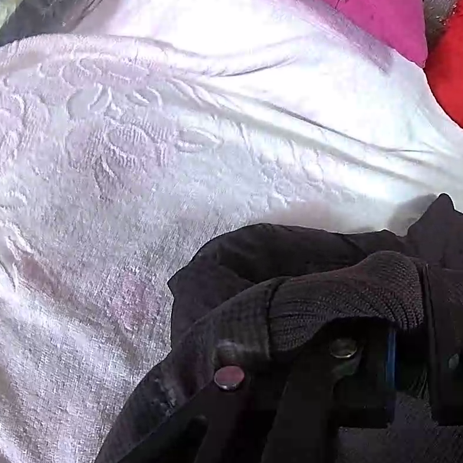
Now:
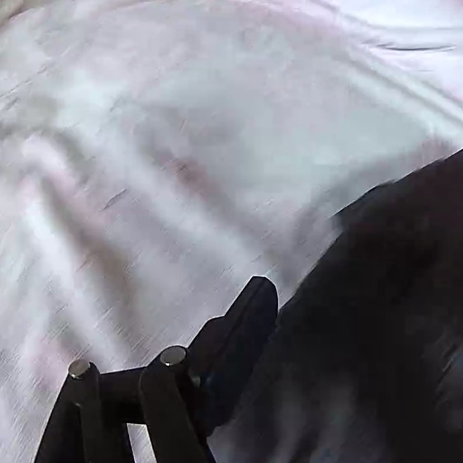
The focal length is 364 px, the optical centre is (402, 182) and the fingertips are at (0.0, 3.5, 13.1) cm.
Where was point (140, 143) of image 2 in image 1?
out of view
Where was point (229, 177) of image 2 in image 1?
[69, 262]
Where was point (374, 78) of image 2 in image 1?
[207, 114]
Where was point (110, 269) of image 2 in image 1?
out of view
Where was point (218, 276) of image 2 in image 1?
[75, 368]
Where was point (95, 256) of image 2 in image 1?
out of view
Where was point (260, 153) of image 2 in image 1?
[94, 231]
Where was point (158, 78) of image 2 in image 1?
[1, 168]
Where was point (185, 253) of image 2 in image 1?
[45, 351]
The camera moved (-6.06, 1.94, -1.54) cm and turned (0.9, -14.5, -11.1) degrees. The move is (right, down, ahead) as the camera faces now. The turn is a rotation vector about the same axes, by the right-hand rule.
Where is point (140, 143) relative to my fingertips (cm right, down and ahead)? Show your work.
Same point in image 1: out of view, so can't triangulate
Depth by eye ~ 18.6 cm
Right of the camera ~ -16.7 cm
Down from the camera ~ -2.5 cm
Offset = (right, down, depth) - fingertips = (-16.7, -2.5, 18.6) - (0.0, 3.5, 13.1) = (-16.7, -6.0, 5.5) cm
Between the fingers? no
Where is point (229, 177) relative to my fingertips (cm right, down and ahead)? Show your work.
Same point in image 1: (69, 262)
Lens distortion: too large to triangulate
Depth by eye ~ 20.8 cm
Right of the camera ~ -10.8 cm
Down from the camera ~ -0.4 cm
Offset = (right, down, depth) - fingertips = (-10.8, -0.4, 20.8) - (0.0, 3.5, 13.1) = (-10.8, -3.9, 7.7) cm
Between the fingers? no
